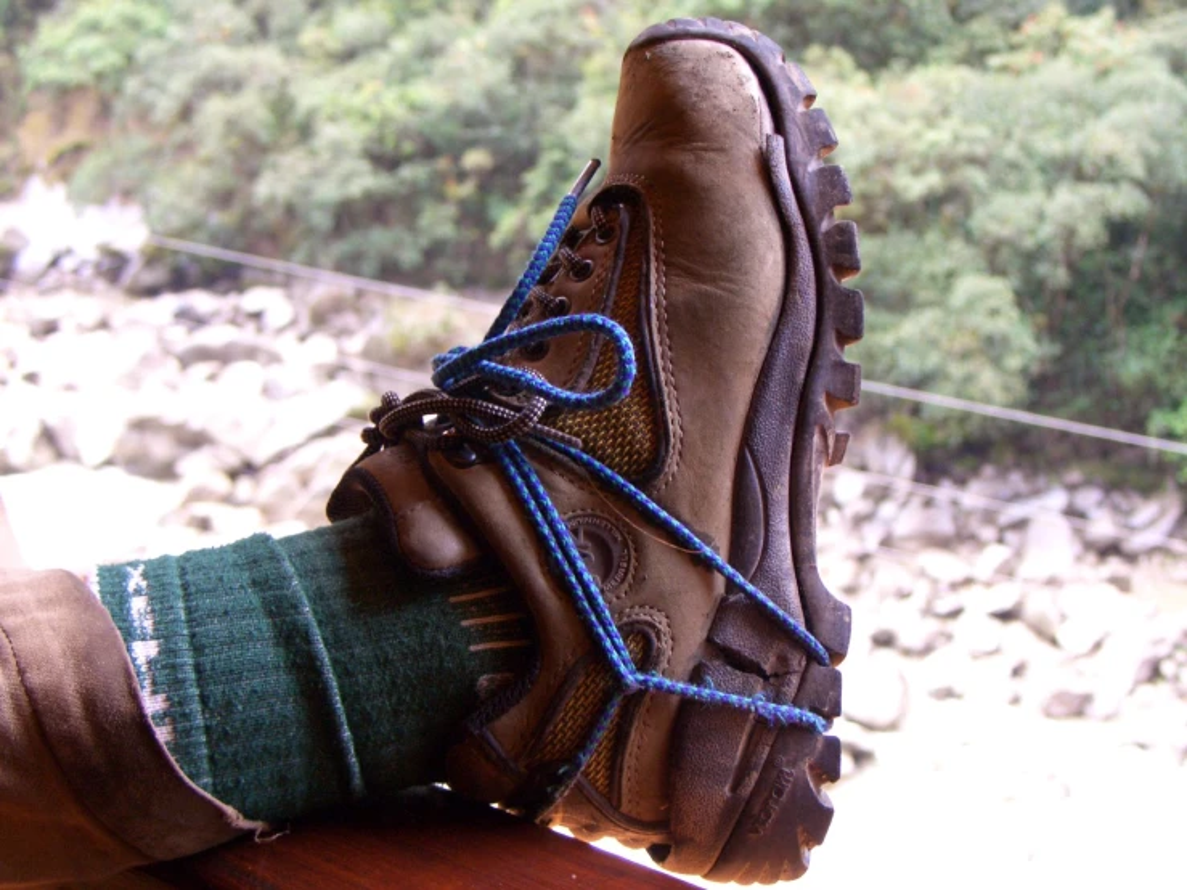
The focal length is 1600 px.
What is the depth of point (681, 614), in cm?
55.5
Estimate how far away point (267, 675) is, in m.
0.53
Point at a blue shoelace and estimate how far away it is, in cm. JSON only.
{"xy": [548, 513], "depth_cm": 54.2}
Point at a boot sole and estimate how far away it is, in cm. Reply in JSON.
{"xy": [773, 526], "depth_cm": 56.8}
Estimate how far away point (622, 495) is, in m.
0.56
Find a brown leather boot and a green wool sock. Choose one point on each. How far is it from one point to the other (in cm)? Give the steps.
Brown leather boot: at (677, 437), depth ≈ 56.5 cm
Green wool sock: at (310, 664), depth ≈ 53.0 cm
Difference in the image plane ≈ 14.4 cm
Depth difference = 56.5 − 53.0 = 3.5 cm
Distance = √(difference in the image plane² + depth difference²) = √(14.4² + 3.5²) = 14.8 cm
